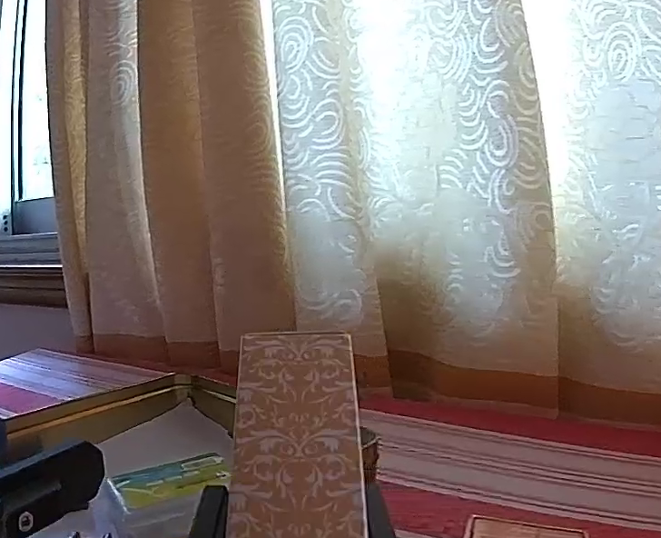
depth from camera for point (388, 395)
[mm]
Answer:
About 530 mm.
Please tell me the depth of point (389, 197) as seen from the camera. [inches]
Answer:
About 21.6 in from the camera.
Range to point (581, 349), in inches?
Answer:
Estimated at 18.3 in.
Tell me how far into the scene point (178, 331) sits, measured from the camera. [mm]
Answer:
I'd say 599 mm.
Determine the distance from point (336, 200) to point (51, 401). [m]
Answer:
roughly 0.340 m
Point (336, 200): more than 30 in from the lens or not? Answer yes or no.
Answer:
No
